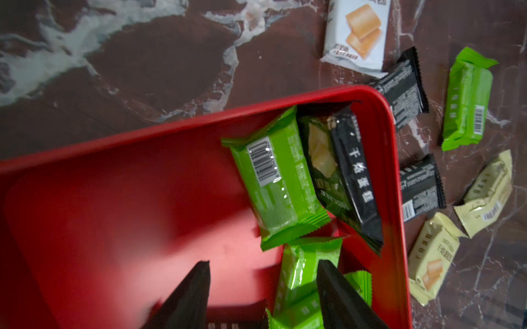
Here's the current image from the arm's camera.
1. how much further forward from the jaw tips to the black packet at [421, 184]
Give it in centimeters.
7.9 centimeters
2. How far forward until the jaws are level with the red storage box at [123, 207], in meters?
0.021 meters
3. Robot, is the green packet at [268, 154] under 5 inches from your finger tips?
yes
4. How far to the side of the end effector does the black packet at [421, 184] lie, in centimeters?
right 14.4 centimeters
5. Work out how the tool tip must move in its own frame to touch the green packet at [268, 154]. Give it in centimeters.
right 0.3 centimeters, up 4.2 centimeters, forward 4.1 centimeters
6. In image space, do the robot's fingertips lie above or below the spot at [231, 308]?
above
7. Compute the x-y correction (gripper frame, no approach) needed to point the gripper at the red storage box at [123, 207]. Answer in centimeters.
left 7.9 centimeters, up 2.0 centimeters
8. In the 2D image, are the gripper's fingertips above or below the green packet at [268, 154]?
below
